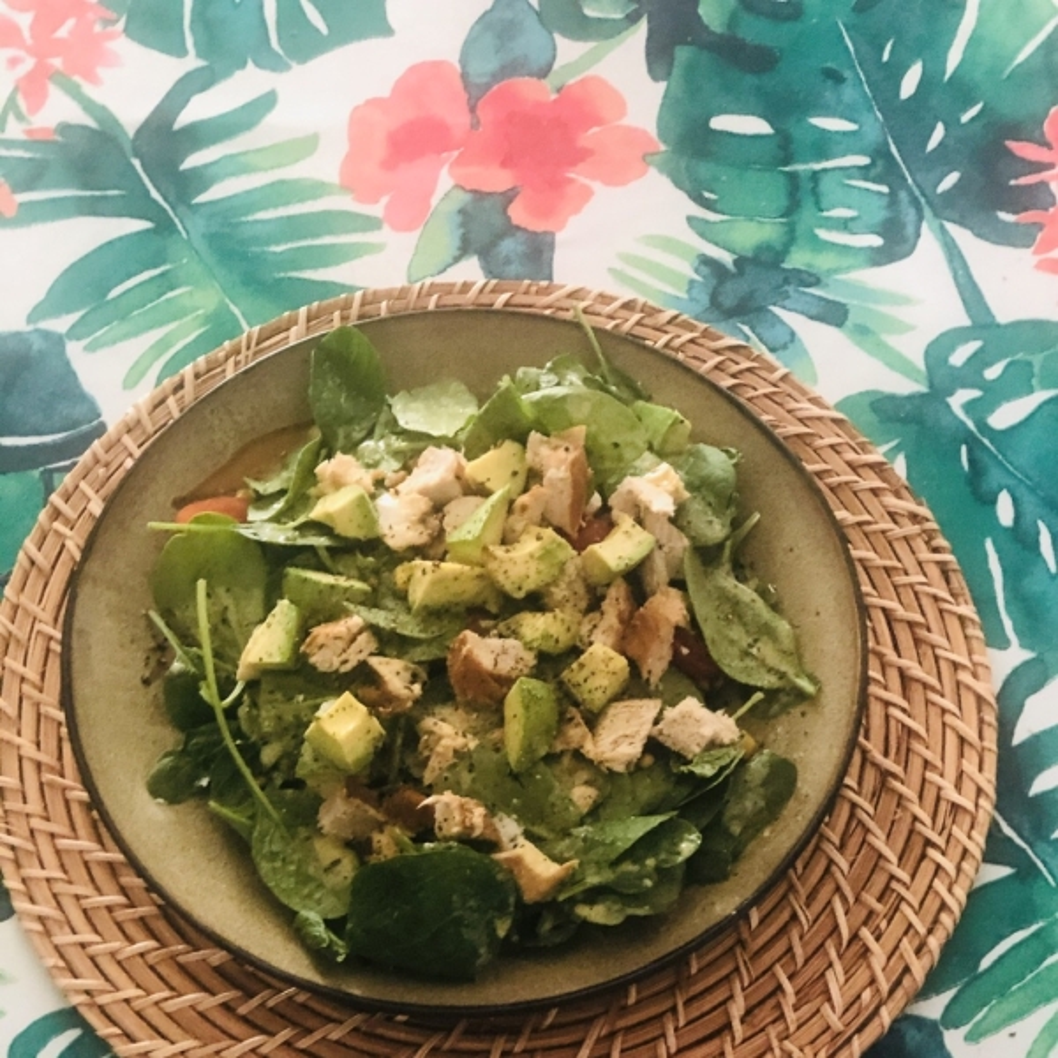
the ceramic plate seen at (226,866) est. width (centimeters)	27
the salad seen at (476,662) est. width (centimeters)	22
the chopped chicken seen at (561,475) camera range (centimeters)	59
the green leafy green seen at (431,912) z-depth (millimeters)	537
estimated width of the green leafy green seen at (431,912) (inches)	2
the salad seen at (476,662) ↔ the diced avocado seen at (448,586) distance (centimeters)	3
